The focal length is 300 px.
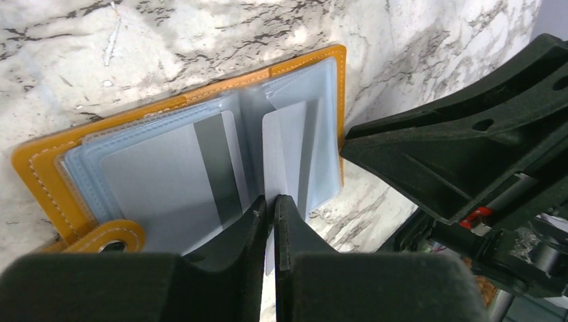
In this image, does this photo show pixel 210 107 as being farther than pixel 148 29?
Yes

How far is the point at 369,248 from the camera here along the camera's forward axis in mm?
315

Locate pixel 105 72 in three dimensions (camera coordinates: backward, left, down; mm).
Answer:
(-102, 61, -30)

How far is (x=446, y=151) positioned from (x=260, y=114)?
10.7cm

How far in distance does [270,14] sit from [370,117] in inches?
4.67

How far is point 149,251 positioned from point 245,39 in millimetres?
101

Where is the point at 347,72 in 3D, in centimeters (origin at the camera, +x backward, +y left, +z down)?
(-18.8, -4.0, -5.6)

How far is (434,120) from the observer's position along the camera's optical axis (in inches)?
7.00

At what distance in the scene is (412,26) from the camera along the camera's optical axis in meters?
0.22

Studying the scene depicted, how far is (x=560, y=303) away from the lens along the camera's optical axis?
0.999 feet

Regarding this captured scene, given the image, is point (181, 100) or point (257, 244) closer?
point (257, 244)

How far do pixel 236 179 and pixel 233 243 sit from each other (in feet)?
0.21

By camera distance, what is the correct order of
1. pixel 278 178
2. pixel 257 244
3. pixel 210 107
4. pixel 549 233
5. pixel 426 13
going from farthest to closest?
pixel 549 233 > pixel 426 13 > pixel 278 178 > pixel 210 107 > pixel 257 244

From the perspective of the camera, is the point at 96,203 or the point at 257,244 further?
the point at 96,203

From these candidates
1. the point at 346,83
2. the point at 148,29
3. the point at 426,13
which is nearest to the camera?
the point at 148,29

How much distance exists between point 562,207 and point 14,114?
239 millimetres

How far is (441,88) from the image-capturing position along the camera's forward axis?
29.2cm

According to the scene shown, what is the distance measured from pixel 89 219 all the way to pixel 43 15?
0.221 feet

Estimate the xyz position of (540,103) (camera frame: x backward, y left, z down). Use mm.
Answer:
(-130, -115, -26)

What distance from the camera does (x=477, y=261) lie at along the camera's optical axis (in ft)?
1.15

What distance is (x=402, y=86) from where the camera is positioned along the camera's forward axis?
240mm

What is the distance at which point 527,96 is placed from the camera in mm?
137

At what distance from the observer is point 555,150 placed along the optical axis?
13.6 centimetres
